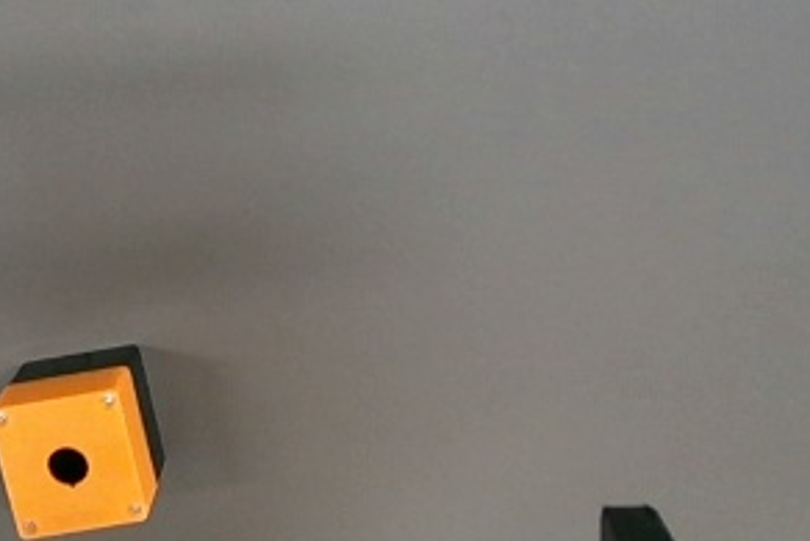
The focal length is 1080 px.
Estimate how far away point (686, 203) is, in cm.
60.3
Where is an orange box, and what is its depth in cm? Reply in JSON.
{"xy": [76, 425], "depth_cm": 56.7}
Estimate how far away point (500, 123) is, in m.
0.594
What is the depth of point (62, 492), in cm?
57.5
